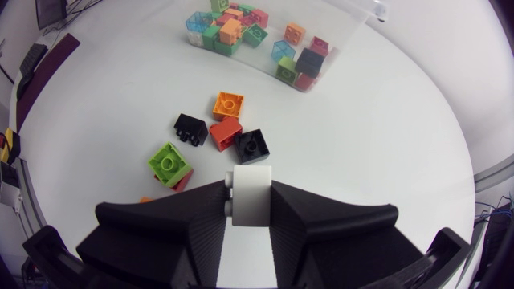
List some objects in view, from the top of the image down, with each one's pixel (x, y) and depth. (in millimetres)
- lime green toy brick: [245, 8], 173 mm
- orange toy brick: [238, 14], 187 mm
- red toy brick: [259, 17], 178 mm
- transparent blue toy brick: [199, 22], 226 mm
- orange toy brick: [231, 30], 218 mm
- orange toy brick: [294, 34], 177 mm
- lime green toy brick: [254, 34], 207 mm
- lime green toy brick: [210, 35], 245 mm
- clear plastic bin: [295, 42], 188 mm
- red toy brick: [318, 45], 174 mm
- lime green toy brick: [221, 47], 262 mm
- transparent blue toy brick: [281, 49], 208 mm
- black toy brick: [309, 63], 204 mm
- lime green toy brick: [286, 72], 242 mm
- orange toy brick: [226, 104], 224 mm
- black toy brick: [188, 128], 192 mm
- orange toy brick: [222, 133], 192 mm
- black toy brick: [250, 147], 205 mm
- lime green toy brick: [168, 164], 167 mm

